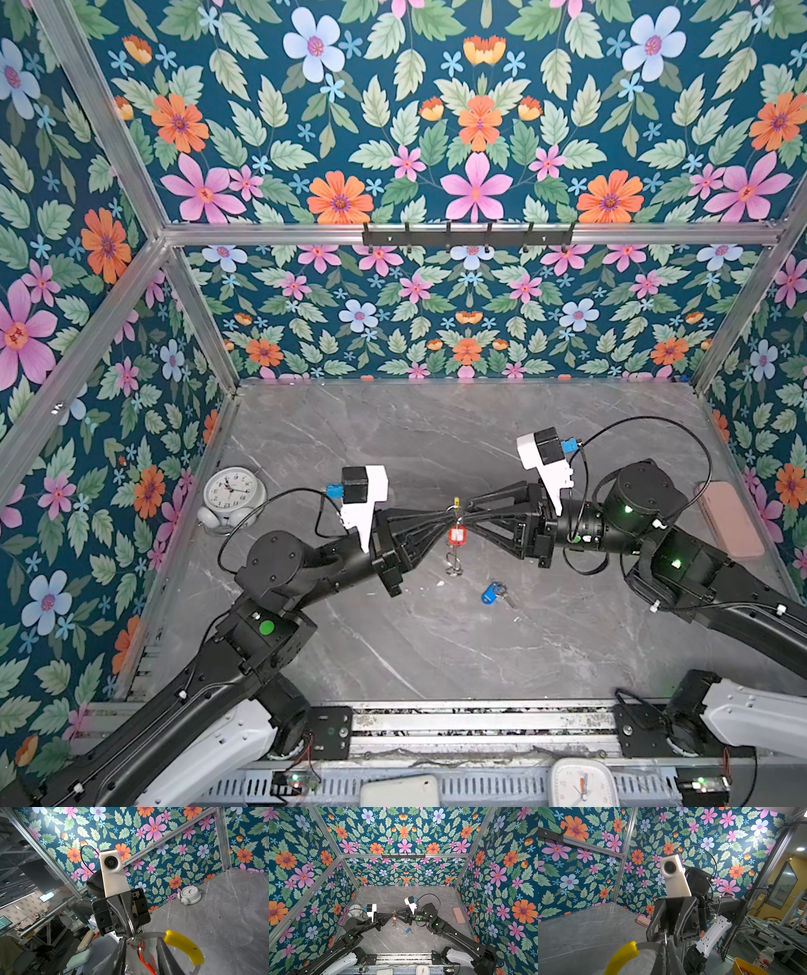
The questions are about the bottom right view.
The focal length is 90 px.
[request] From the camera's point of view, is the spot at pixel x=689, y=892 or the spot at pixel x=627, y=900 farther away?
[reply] The spot at pixel x=627, y=900.
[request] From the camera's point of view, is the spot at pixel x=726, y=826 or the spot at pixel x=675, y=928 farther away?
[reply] The spot at pixel x=726, y=826.
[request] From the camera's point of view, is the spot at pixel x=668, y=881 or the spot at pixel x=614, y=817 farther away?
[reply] The spot at pixel x=614, y=817.
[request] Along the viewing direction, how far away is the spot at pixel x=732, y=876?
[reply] 65.0 cm.
